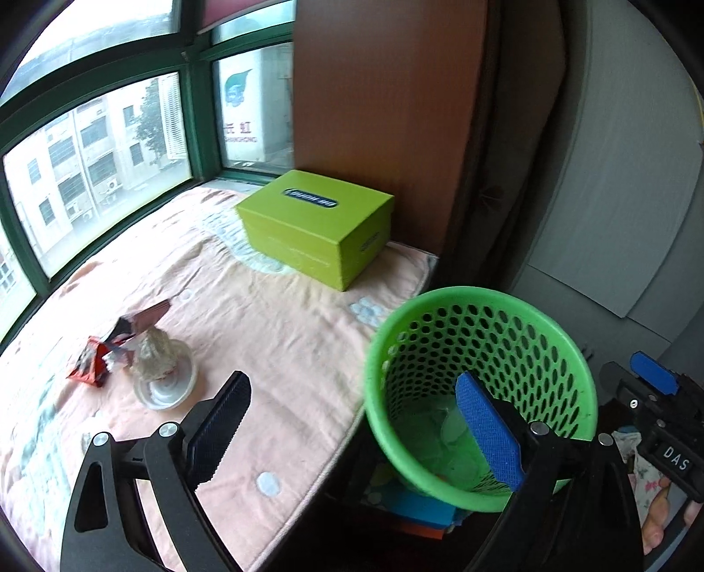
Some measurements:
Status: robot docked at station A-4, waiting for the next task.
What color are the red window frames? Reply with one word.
Green
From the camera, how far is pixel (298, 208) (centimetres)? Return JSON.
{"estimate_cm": 36.3}
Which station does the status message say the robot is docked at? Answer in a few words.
Station A-4
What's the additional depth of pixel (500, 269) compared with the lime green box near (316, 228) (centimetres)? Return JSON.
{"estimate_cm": 40.7}
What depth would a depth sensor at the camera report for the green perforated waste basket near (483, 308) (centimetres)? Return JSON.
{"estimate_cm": 33.6}
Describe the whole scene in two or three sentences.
A pale pink cloth covers a surface beside large windows, with a box, some crumpled wrappers and a clear round plastic piece on it. A basket with many holes stands next to it, near a brown panel and a grey wall. Black gripper arms reach in from the bottom of the view, and buildings can be seen outside.
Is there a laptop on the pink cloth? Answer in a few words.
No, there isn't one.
